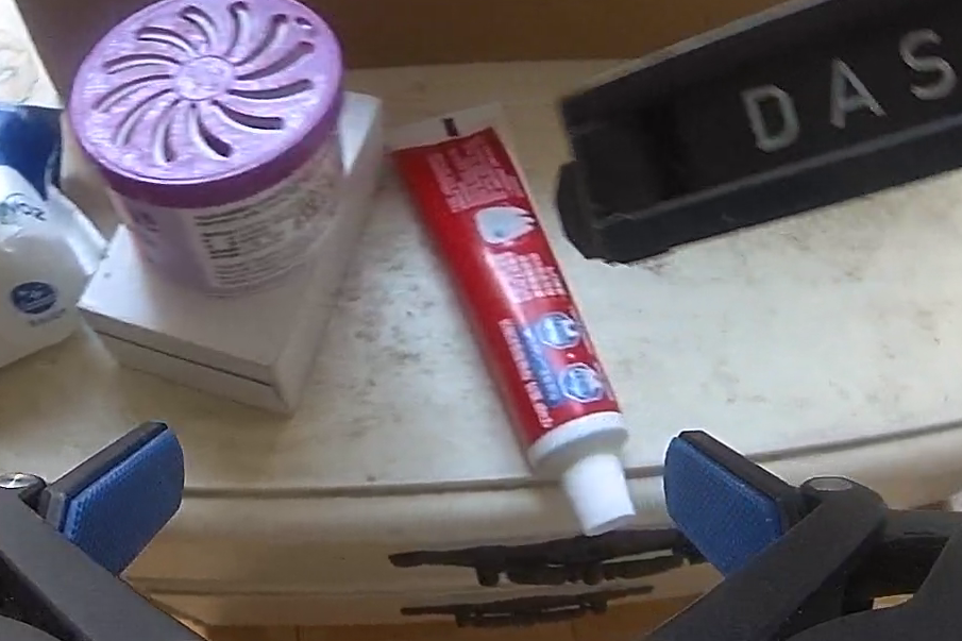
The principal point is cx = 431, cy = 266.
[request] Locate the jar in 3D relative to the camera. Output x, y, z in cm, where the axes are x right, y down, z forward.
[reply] (-5.0, -3.3, 17.1)
